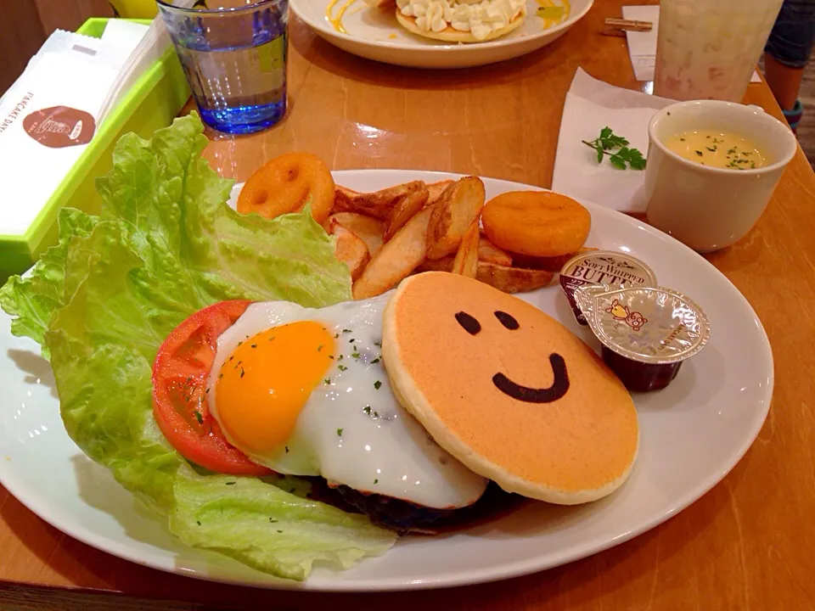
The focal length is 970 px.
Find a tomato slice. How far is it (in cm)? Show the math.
Location: (190, 391)
Opposite edges: (190, 316), (205, 468)
Size in pixels = √((205 − 190)² + (468 − 316)²) = 153 px
Physical size ≈ 5.4 cm
Depth = focal length × physical size / size in pixels = 970 × 5.4 / 153 = 34.2 cm
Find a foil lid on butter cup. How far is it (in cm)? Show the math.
Location: (644, 322)
Opposite edges: (578, 305), (707, 339)
Size in pixels = √((707 − 578)² + (339 − 305)²) = 133 px
Physical size ≈ 5.1 cm
Depth = focal length × physical size / size in pixels = 970 × 5.1 / 133 = 37.2 cm
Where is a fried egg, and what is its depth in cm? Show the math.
Location: (327, 403)
Opposite edges: (225, 332), (472, 502)
Size in pixels = √((472 − 225)² + (502 − 332)²) = 300 px
Physical size ≈ 10.4 cm
Depth = focal length × physical size / size in pixels = 970 × 10.4 / 300 = 33.6 cm
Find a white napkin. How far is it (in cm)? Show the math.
Location: (587, 127)
Opposite edges: (598, 202), (606, 83)
Size in pixels = √((606 − 598)² + (202 − 83)²) = 119 px
Physical size ≈ 6.7 cm
Depth = focal length × physical size / size in pixels = 970 × 6.7 / 119 = 54.6 cm
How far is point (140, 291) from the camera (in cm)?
37.1
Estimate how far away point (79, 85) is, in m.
0.535
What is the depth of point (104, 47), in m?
0.566
